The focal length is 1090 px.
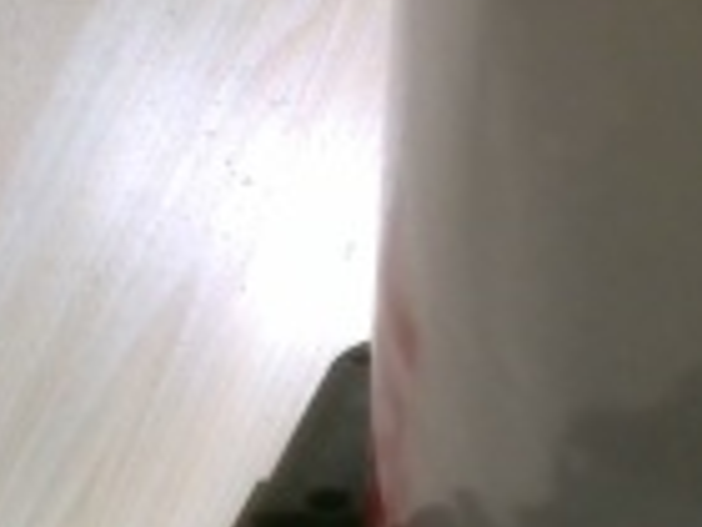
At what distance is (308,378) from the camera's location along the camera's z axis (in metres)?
0.34

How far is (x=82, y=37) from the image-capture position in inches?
8.42

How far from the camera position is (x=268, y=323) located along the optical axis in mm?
306

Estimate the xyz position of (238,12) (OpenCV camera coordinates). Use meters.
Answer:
(-0.023, -0.054, 0.249)

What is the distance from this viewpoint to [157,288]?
0.26m

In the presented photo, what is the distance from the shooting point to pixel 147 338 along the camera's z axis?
26.3 centimetres

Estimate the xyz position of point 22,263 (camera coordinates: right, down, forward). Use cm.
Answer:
(-6.0, 0.1, 22.1)

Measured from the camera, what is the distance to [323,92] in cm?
29.1

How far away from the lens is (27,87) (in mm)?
207

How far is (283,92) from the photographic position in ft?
0.90

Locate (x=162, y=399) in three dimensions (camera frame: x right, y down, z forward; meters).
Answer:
(-0.044, 0.034, 0.277)

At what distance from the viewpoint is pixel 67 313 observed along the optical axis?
0.24 meters

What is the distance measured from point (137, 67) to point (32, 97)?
0.03m
